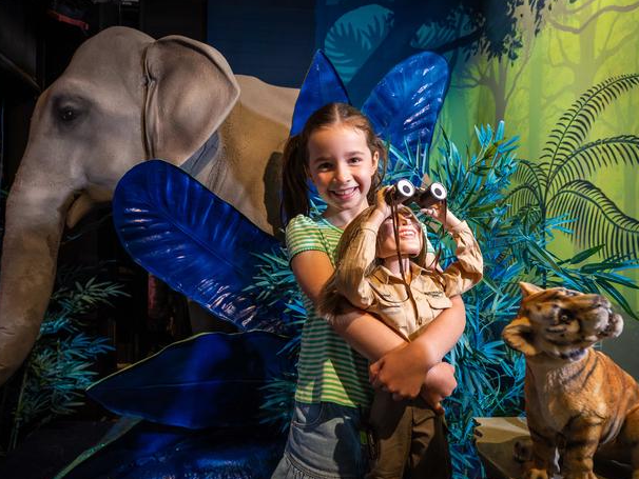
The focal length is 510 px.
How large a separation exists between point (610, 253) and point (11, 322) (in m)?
2.00

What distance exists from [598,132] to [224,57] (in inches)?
54.2

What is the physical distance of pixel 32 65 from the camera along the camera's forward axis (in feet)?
7.13

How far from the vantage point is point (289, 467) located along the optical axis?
3.10 feet

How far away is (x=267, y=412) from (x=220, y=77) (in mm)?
1184

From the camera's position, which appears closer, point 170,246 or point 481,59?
point 170,246

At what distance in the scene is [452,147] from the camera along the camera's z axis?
1559mm

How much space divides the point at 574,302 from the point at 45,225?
1.79 m

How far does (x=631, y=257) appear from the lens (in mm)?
1451

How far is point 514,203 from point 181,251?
51.8 inches

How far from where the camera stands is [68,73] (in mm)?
1954

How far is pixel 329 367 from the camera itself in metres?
0.92

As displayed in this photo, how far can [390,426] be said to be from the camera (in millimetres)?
800

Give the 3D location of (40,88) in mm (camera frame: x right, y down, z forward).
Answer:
(-1199, -648, 2209)

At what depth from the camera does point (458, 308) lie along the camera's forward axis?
86 centimetres

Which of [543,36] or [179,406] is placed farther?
[543,36]

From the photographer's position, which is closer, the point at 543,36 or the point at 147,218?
the point at 147,218

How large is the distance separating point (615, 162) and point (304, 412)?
122 cm

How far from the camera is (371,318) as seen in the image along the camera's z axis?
31.3 inches

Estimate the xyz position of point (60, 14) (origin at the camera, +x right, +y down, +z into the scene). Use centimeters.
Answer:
(-105, -91, 209)

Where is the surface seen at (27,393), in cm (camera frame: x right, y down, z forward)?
(-125, 66, 218)
